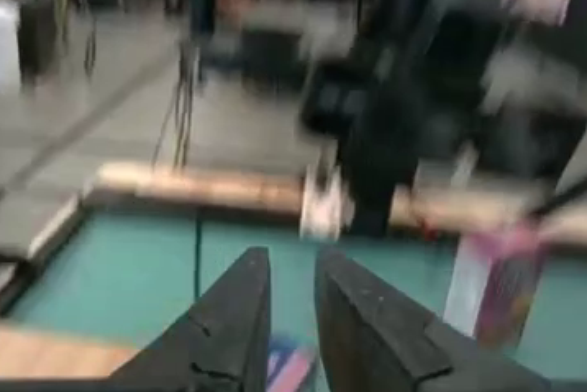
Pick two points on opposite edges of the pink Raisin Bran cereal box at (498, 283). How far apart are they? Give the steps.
True span ≈ 8.2 cm
Opposite edges: (452, 273), (535, 292)
Span in pixels = √((535 − 452)² + (292 − 273)²) = 85 px
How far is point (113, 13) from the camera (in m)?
5.211
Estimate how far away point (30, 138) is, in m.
3.140
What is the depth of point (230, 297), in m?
0.081
